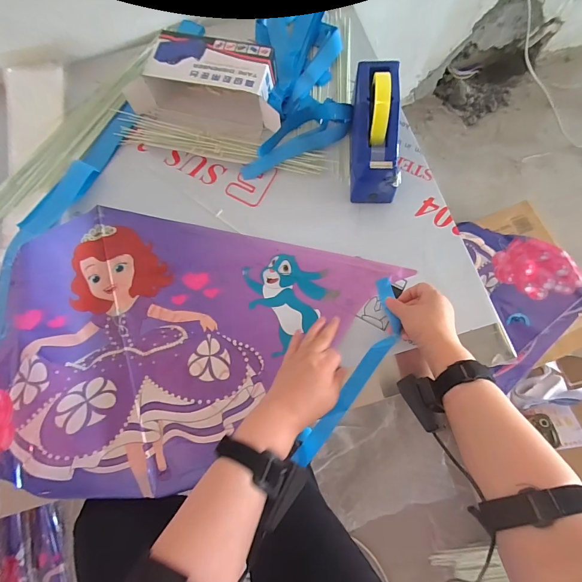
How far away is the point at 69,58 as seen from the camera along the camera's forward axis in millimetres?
694

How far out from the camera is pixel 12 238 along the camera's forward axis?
1.852ft

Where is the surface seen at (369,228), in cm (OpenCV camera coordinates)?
(13.1, -10.4, 57.4)

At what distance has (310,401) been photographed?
39.2 cm

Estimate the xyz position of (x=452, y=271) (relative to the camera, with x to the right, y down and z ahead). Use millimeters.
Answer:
(257, -31, 546)

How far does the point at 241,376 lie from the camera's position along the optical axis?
0.524 meters

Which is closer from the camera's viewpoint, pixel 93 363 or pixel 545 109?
pixel 93 363

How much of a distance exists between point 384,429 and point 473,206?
2.369ft

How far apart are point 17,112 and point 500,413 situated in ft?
3.049

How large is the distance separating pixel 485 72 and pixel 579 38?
0.879 feet

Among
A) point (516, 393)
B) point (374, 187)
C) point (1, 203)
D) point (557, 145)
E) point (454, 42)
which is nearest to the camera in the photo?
point (374, 187)

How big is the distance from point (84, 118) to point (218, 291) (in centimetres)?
43.5

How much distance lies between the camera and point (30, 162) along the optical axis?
623 millimetres

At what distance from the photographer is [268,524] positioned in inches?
13.76

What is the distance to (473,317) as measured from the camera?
1.716 ft

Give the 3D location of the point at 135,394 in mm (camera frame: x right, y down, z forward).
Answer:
(-237, 157, 524)

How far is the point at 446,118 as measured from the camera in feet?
3.605

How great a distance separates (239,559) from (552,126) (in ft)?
4.465

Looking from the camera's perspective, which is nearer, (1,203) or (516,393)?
(1,203)

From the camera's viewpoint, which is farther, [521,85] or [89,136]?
[521,85]

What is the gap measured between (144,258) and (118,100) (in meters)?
0.324

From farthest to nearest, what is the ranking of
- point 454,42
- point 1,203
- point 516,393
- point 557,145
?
point 557,145 → point 454,42 → point 516,393 → point 1,203

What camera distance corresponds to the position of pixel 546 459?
31.4cm
